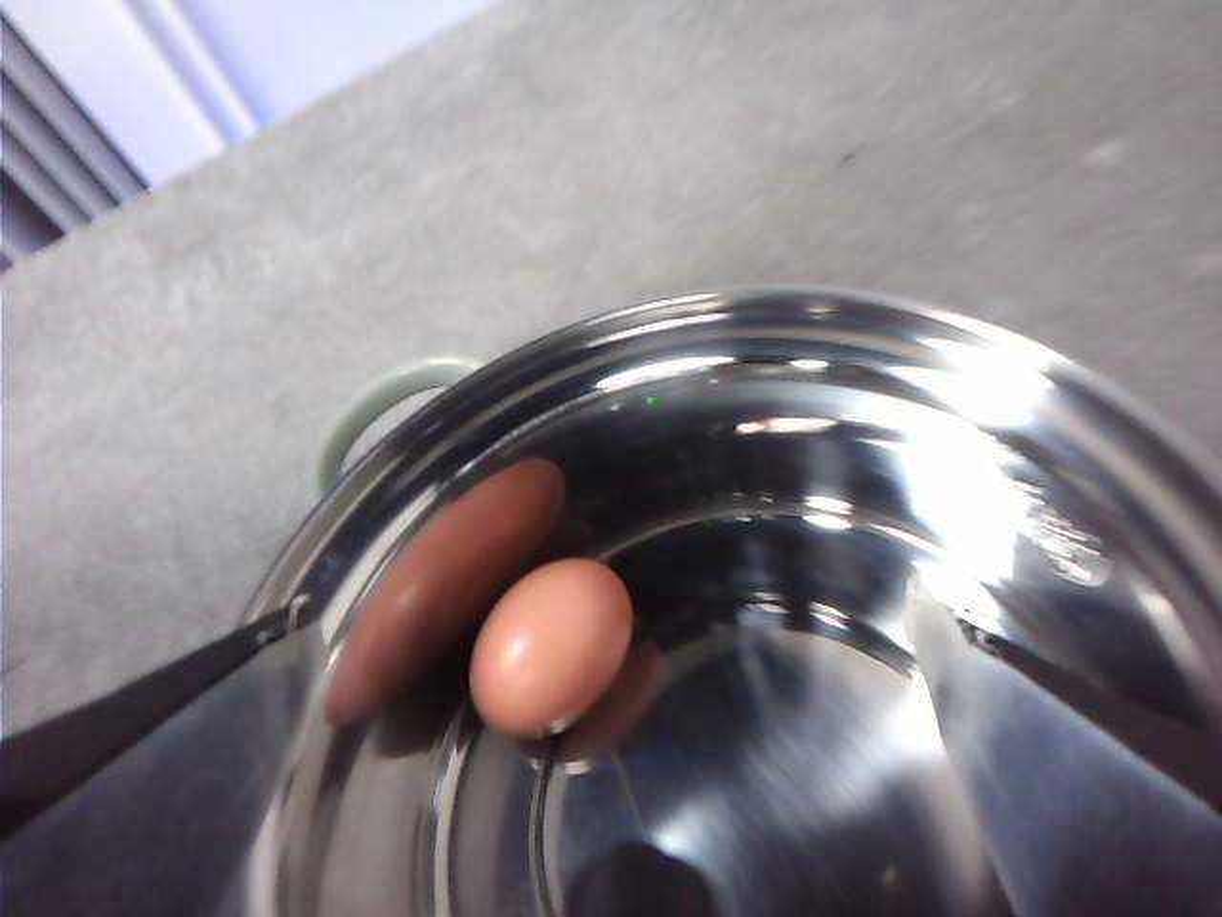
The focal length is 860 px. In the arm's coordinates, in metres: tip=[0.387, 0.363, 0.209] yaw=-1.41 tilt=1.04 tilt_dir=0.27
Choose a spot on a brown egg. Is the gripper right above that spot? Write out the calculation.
Brown egg: pixel (552, 644)
Spot straight below the gripper: (728, 885)
Error right in the image ~ -0.037 m
Error up in the image ~ 0.041 m
Image right, in the arm's axes = (cos(yaw), sin(yaw)) = (cos(-1.41), sin(-1.41)) = (0.160, -0.987)
Image up, in the arm's axes = (-sin(yaw), cos(yaw)) = (0.987, 0.160)
Move = error right * image right + error up * image up = -0.037 * (0.160, -0.987) + 0.041 * (0.987, 0.160) = (0.035, 0.043) m
New position = tip + move = (0.387, 0.363) + (0.035, 0.043) = (0.422, 0.406) m
Distance to move = sqrt(0.035**2 + 0.043**2) = 0.055 m
Lined up (within 0.02 m)? 0.055 >= 0.02, so no
